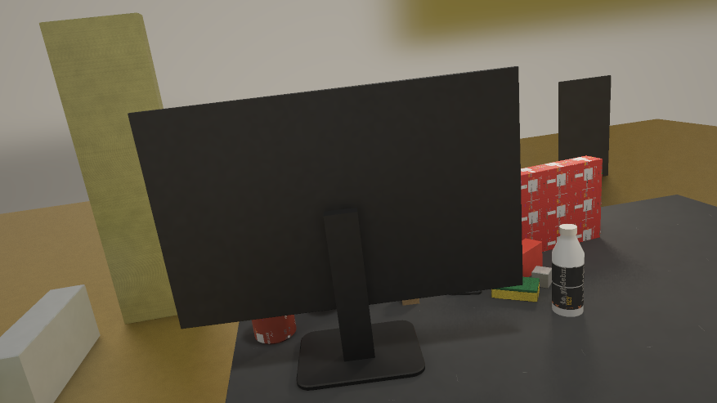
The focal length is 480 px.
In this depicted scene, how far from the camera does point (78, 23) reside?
2040mm

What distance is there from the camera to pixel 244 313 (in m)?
0.828

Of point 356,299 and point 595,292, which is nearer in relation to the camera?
point 356,299

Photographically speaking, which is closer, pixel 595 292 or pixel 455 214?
pixel 455 214

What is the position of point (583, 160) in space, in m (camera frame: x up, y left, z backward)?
(0.102, -0.562, -1.188)

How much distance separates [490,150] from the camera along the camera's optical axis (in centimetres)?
77.0

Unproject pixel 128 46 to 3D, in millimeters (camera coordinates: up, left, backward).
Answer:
(683, 1010, -2093)

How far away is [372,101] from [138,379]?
176.0 cm

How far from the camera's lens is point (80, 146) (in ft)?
7.116

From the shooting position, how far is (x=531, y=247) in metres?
1.072

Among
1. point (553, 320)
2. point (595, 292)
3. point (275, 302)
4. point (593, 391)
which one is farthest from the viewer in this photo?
point (595, 292)

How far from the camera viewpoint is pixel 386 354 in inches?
33.09

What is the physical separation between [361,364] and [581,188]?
732 millimetres

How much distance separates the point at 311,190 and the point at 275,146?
0.295 feet

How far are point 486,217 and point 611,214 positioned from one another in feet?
2.580

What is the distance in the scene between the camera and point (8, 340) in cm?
180.5

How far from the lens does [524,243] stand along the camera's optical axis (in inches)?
43.24
